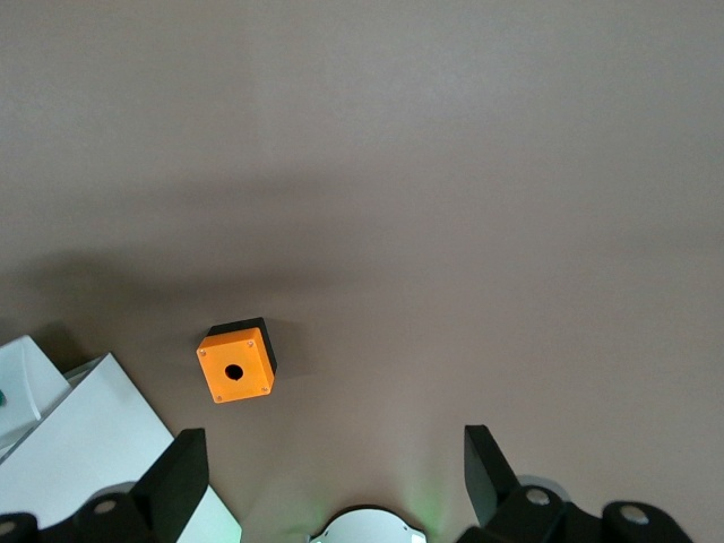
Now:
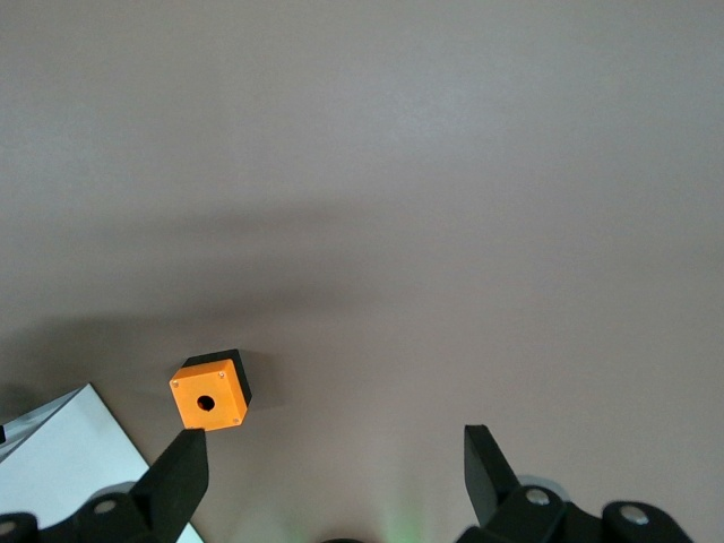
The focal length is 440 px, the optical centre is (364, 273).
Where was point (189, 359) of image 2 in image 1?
[214, 327]
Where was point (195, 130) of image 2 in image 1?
[220, 85]
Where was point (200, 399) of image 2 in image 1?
[228, 369]
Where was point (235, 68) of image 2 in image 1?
[264, 16]
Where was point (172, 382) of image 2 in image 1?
[199, 351]
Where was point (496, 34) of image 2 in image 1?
out of view
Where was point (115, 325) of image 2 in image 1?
[137, 292]
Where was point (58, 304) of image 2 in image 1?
[76, 271]
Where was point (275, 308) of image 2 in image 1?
[303, 275]
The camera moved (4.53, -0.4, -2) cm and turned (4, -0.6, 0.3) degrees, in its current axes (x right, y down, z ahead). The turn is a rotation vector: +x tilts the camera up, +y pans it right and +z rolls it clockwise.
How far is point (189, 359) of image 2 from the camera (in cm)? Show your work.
Same point in image 1: (214, 327)
Lens distortion: small
Corrected for the turn = (214, 327) rotated by (-4, 0.6, -0.3) degrees = (218, 359)
Disparity in x = 218 - 189 = 29 px
Pixels from centre = 218 - 364 = -146 px
Depth = (focal length · move right - pixels from centre · move ahead) / disparity = (440 · 4.53 - (-146) · (-2)) / 29 = (1993.2 - 292) / 29 = 1701.2 / 29 = 58.7 cm
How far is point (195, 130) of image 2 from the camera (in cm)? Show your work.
Same point in image 1: (220, 85)
Lens distortion: small
Corrected for the turn = (220, 85) rotated by (-4, 0.6, -0.3) degrees = (228, 122)
Disparity in x = 228 - 195 = 33 px
Pixels from centre = 228 - 364 = -136 px
Depth = (focal length · move right - pixels from centre · move ahead) / disparity = (440 · 4.53 - (-136) · (-2)) / 33 = (1993.2 - 272) / 33 = 1721.2 / 33 = 52.2 cm
